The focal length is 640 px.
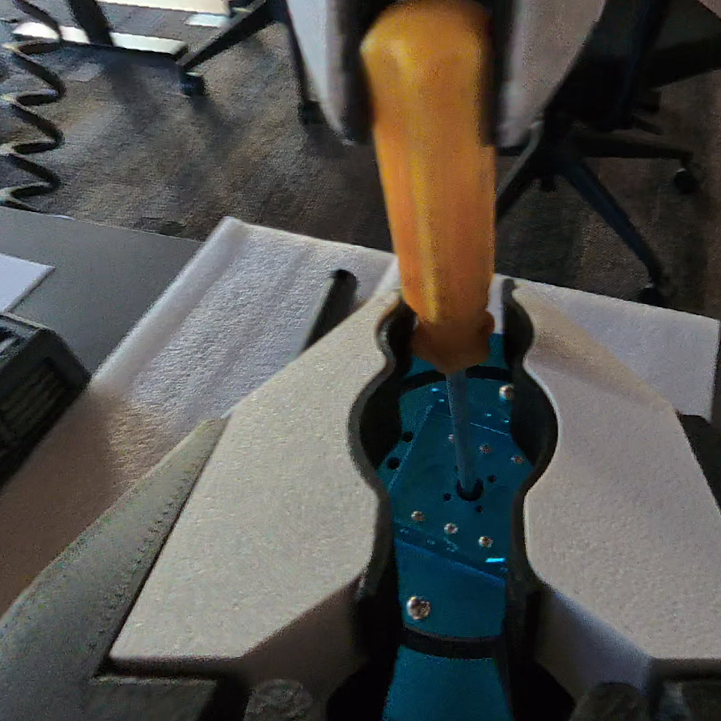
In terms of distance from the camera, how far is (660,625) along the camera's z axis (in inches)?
2.47

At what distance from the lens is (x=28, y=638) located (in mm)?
73

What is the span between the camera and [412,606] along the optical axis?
0.17 meters

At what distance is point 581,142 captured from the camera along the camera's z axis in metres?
1.30

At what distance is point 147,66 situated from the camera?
206.7 centimetres

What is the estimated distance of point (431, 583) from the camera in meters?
0.17

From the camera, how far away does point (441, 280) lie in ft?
0.36

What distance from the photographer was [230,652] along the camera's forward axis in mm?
68
